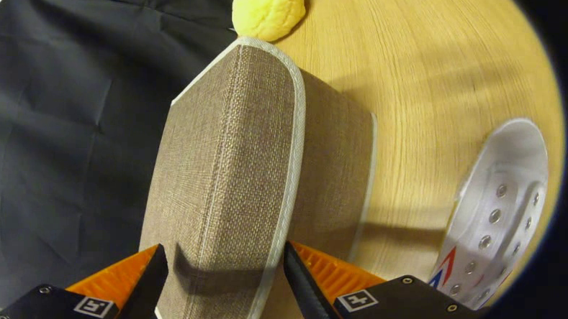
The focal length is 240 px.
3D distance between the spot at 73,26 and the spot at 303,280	130.5 centimetres
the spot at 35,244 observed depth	51.4 centimetres
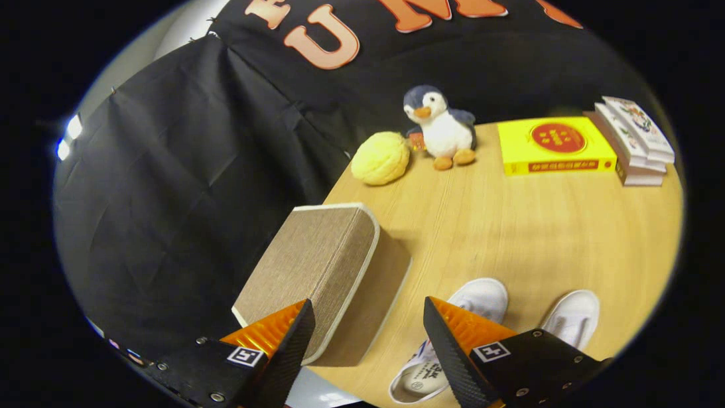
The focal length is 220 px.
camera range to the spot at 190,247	77.1 centimetres
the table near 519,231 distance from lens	23.0 centimetres
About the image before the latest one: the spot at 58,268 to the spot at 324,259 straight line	119.2 centimetres
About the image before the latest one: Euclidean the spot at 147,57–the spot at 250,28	79.5 centimetres
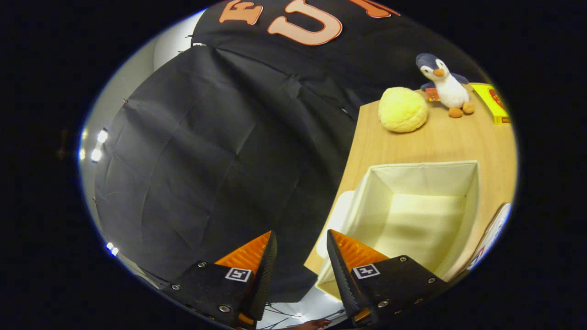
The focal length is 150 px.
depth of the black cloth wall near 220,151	72.9 centimetres
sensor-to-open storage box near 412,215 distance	21.2 centimetres
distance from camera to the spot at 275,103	86.2 centimetres
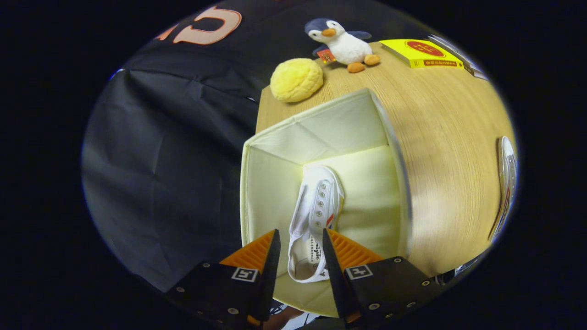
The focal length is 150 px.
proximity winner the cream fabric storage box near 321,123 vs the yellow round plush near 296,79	the cream fabric storage box
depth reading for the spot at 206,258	54.3 centimetres
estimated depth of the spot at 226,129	77.8 centimetres
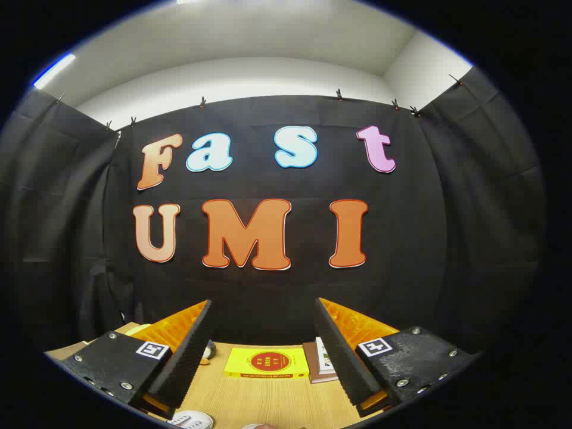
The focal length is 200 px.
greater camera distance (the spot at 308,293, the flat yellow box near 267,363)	the spot at 308,293
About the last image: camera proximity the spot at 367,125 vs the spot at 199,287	the spot at 199,287
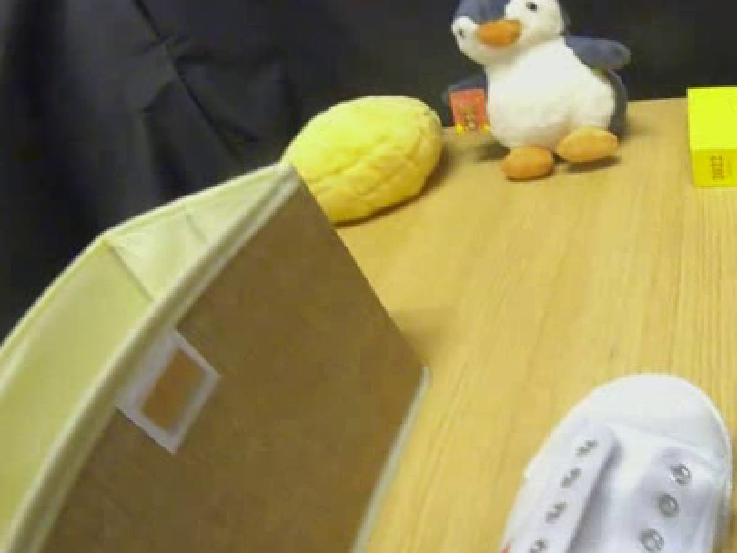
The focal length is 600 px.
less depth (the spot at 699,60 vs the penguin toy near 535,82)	the penguin toy near 535,82
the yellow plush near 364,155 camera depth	55.8 centimetres
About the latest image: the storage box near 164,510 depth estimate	19.7 centimetres
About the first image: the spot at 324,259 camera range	12.0 centimetres
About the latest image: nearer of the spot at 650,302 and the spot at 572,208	the spot at 650,302
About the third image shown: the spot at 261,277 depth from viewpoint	6.6 centimetres
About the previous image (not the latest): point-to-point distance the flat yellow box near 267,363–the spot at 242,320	36.8 centimetres
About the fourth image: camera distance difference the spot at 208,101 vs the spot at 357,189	40.0 centimetres
